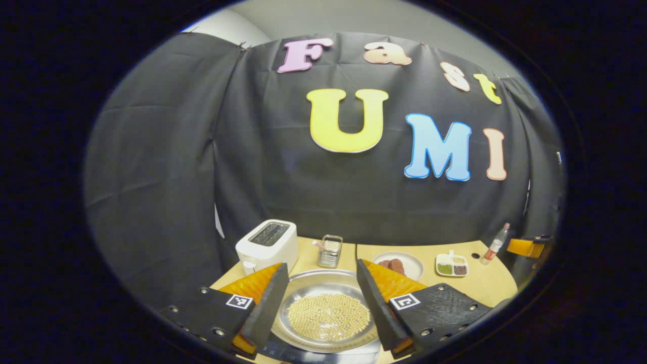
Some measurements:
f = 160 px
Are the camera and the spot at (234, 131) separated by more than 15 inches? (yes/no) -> Yes
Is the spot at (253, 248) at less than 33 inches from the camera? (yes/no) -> Yes
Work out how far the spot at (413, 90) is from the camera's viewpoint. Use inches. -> 20.7
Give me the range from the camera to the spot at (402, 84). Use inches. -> 20.8
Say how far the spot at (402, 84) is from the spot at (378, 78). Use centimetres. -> 11.7
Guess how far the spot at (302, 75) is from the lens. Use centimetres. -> 58.6
